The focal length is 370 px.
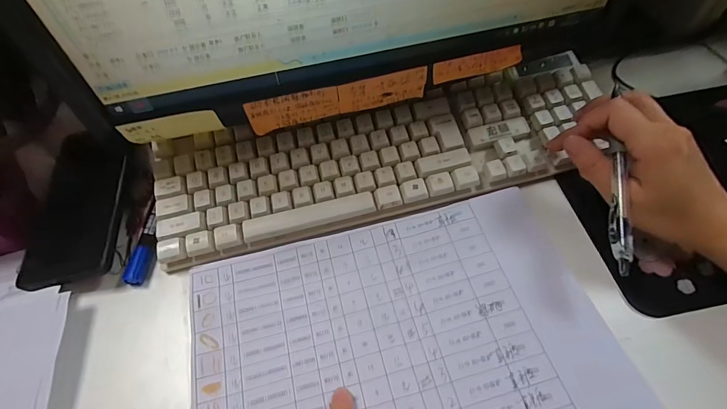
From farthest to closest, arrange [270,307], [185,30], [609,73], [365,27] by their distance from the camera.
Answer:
[609,73]
[270,307]
[365,27]
[185,30]

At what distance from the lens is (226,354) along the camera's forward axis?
0.287 metres

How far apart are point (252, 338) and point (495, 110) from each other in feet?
0.955

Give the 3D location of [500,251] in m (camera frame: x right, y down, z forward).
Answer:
(0.112, 0.039, 0.312)

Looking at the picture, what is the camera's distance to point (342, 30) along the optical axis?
0.272 metres

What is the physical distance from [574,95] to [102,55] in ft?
1.284

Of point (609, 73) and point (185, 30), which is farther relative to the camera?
point (609, 73)

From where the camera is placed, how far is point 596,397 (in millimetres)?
248

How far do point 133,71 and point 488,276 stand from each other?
0.308 metres

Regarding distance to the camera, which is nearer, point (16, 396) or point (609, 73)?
point (16, 396)

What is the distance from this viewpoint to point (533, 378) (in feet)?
0.861

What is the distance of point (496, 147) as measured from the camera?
34.6 centimetres

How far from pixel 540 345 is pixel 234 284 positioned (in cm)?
23.8

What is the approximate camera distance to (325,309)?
0.989 ft

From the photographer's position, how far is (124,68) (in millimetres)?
260

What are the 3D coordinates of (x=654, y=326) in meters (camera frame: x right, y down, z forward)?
(0.209, 0.087, 0.276)

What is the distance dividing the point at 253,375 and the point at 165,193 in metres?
0.173

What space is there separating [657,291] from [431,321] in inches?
6.87

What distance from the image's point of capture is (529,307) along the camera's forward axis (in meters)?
0.286

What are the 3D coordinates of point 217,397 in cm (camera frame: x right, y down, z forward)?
(-10.5, 13.8, 27.2)

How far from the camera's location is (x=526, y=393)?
25.9 cm

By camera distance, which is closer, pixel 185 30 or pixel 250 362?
pixel 185 30

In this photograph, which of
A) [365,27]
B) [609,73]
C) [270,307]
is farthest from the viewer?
[609,73]
